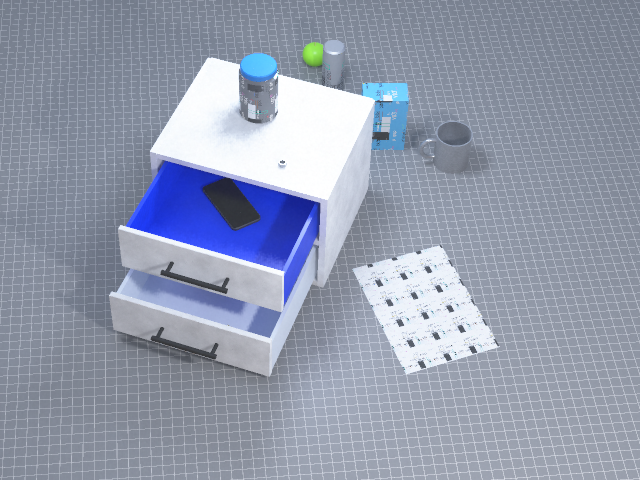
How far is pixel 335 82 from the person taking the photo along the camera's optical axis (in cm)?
328.9

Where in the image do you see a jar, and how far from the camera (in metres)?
(258,88), 2.774 metres

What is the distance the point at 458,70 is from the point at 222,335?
1074 millimetres

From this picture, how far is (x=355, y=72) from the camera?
3380 mm

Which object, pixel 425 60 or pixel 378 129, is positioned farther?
pixel 425 60

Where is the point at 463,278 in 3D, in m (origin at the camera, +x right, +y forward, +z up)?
(0.308, 2.945, -0.083)

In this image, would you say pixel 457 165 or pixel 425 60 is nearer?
pixel 457 165

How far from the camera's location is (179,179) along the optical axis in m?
2.914

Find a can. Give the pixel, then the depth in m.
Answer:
(333, 64), 3.246 m

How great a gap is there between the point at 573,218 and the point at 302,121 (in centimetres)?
67.0

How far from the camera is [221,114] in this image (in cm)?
287.0

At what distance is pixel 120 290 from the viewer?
275.8cm

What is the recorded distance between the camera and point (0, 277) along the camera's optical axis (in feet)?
9.542

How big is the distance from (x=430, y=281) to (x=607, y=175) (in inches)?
21.29

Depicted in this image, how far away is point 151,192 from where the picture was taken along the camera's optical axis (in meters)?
2.772

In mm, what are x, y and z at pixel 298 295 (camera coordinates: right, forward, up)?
(-44, 2805, -114)

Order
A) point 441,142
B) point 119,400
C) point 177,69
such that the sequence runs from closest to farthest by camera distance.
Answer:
point 119,400
point 441,142
point 177,69

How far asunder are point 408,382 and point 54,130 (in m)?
1.069

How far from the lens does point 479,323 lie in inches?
112.73
